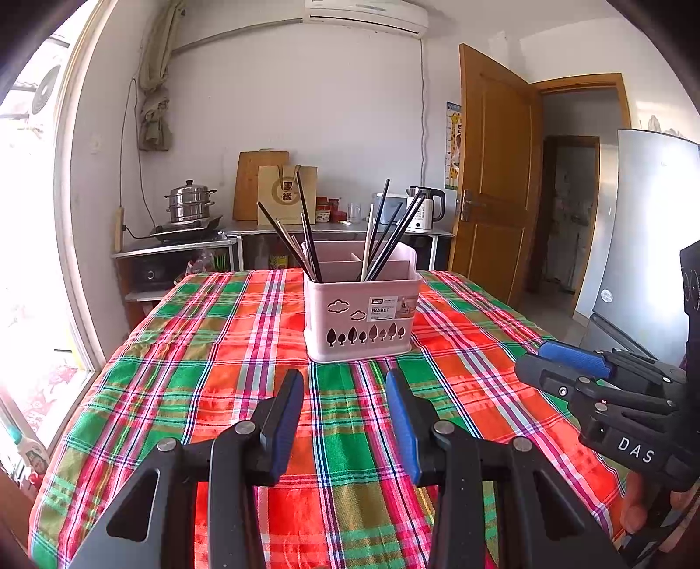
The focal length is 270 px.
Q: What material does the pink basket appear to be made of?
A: Pink plastic
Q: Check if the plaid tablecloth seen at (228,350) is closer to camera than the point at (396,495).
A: No.
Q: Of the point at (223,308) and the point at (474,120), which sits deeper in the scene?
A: The point at (474,120).
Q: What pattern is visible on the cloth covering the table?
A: The cloth has a plaid pattern of red, green and white with dark lines.
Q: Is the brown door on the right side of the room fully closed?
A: No, the brown door is standing open.
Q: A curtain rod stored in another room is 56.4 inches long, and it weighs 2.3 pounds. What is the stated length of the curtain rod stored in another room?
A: 56.4 inches
